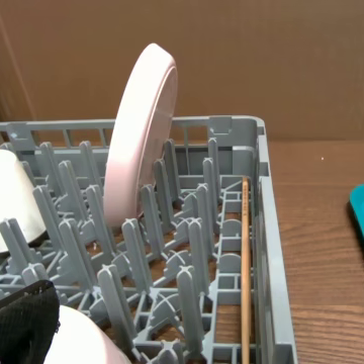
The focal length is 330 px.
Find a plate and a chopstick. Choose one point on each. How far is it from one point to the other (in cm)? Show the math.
Plate: at (138, 127), depth ~ 25.3 cm
Chopstick: at (245, 263), depth ~ 30.0 cm
Gap across the image ~ 14.5 cm
Depth gap = 30.0 - 25.3 = 4.7 cm
Distance = sqrt(gap across the image**2 + depth gap**2) = sqrt(14.5**2 + 4.7**2) = 15.2 cm
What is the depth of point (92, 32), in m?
0.574
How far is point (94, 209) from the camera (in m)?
0.317
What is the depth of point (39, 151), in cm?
46.4
